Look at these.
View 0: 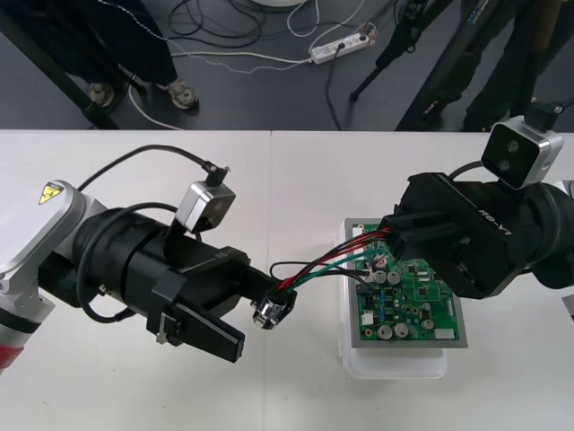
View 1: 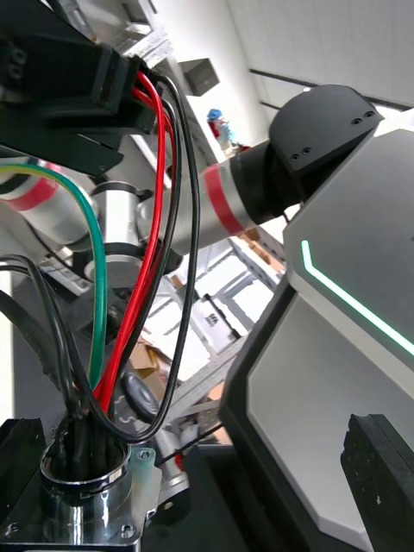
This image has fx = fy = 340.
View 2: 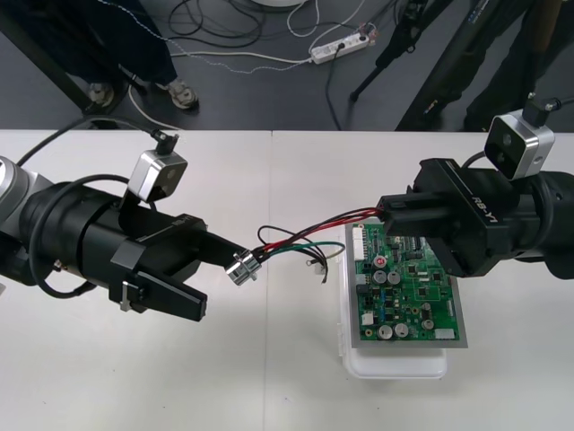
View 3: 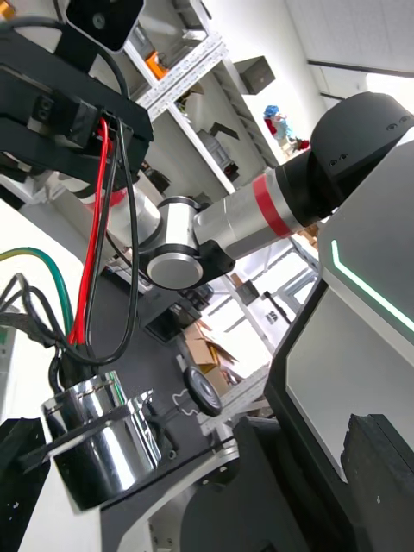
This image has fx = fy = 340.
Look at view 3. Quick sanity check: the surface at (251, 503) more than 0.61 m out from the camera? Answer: No.
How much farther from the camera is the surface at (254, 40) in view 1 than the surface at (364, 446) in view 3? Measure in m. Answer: 3.72
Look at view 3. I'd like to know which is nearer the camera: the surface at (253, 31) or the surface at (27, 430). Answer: surface at (27, 430)
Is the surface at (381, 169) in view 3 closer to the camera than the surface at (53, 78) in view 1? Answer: No.
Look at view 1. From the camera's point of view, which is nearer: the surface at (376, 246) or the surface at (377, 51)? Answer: surface at (376, 246)
